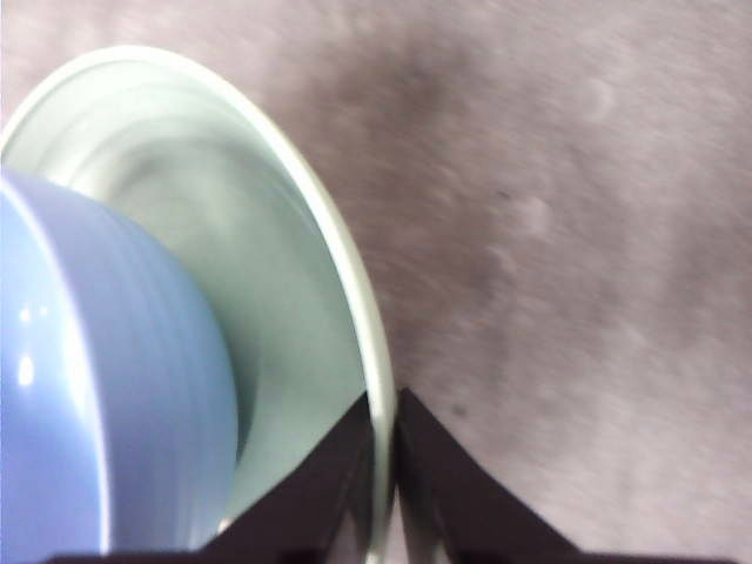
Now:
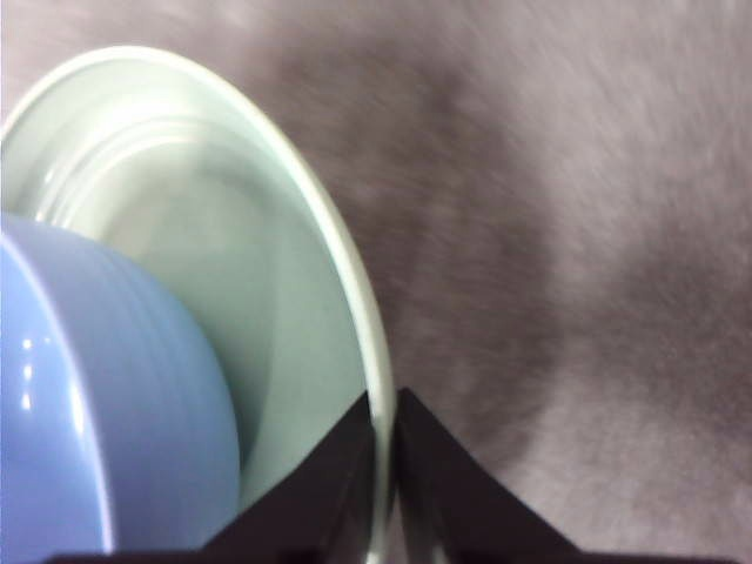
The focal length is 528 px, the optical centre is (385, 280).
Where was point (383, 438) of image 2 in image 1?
moved
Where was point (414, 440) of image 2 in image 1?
on the gripper
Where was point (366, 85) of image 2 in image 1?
hidden
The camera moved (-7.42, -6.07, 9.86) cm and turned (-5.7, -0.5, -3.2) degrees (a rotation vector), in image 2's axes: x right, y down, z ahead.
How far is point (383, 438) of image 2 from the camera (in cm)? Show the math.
Same point in image 1: it moved, so can't triangulate
Depth by eye: about 10.2 cm
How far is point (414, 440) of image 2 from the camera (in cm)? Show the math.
Same point in image 1: it moves with the camera, so can't triangulate
Depth by eye: about 9.6 cm
